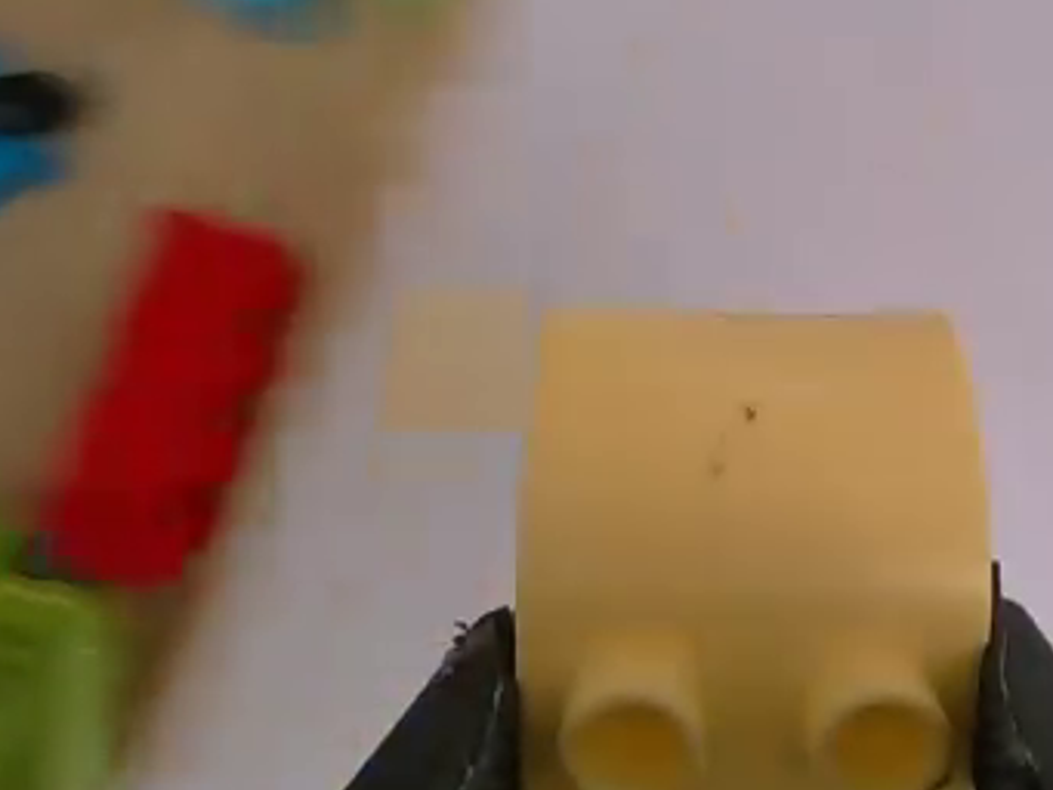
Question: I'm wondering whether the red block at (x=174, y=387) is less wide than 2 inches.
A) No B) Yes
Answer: B

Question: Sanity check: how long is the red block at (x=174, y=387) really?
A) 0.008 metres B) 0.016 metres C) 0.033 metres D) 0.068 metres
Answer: D

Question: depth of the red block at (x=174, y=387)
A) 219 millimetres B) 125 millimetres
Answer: A

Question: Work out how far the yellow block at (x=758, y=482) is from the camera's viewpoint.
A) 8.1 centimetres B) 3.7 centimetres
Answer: A

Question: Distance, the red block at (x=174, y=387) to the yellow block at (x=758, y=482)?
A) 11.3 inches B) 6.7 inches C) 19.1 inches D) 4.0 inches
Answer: B

